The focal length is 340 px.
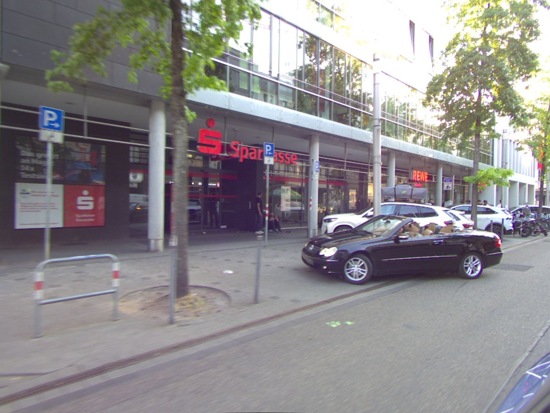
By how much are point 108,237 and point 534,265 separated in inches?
484

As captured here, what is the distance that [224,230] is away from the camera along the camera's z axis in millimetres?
15156

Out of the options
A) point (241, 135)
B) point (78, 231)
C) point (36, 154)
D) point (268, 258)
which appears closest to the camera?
point (268, 258)

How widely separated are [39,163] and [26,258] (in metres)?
3.28

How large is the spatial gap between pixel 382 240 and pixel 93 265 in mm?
6124

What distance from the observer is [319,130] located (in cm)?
1335

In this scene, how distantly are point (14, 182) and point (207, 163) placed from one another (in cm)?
773

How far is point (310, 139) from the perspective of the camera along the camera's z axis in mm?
13825

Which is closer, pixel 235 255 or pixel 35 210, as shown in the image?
pixel 235 255

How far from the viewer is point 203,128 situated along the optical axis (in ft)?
33.1

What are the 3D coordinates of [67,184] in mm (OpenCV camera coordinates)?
(-6320, -649, 10168)

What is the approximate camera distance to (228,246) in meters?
10.5

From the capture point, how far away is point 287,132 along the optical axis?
1334 cm

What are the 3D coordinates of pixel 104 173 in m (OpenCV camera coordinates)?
(-5.54, -1.03, 10.88)

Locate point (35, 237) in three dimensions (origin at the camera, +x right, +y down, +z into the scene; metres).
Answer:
(-6.90, 0.88, 9.62)

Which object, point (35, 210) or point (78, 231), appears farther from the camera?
point (78, 231)

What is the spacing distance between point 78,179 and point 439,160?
68.7 feet

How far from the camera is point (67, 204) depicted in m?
10.2

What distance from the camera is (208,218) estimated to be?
18.3 m

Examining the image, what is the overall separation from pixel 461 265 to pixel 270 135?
8.49 meters

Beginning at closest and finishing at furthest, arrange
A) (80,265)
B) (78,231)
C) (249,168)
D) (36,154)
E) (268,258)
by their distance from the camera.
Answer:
(80,265)
(268,258)
(36,154)
(78,231)
(249,168)

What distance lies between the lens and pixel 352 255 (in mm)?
6958

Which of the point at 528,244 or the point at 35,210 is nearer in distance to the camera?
the point at 35,210
